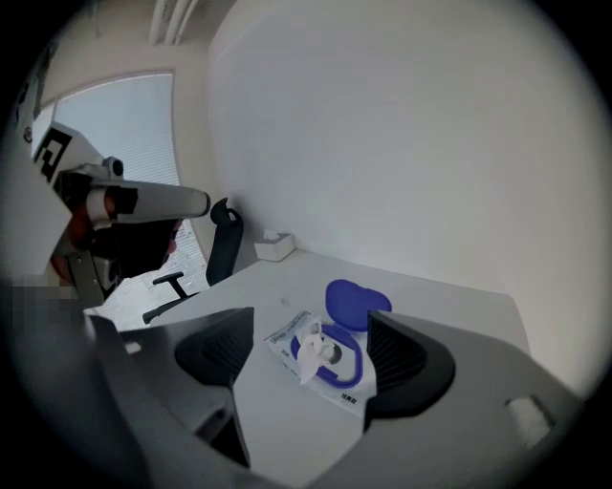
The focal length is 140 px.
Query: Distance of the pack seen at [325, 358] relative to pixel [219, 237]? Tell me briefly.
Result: Around 916 mm, point to point.
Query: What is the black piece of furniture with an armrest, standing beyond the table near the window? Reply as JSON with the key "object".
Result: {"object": "office chair"}
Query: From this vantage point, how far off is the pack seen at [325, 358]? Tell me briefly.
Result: I'd say 160 mm.
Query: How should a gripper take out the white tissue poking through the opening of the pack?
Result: Pinch it gently and pull upwards
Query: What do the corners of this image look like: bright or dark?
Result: Dark, with a rounded vignette
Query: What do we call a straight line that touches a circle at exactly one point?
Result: It is called a tangent.
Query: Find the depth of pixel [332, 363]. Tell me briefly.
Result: Its depth is about 156 mm.
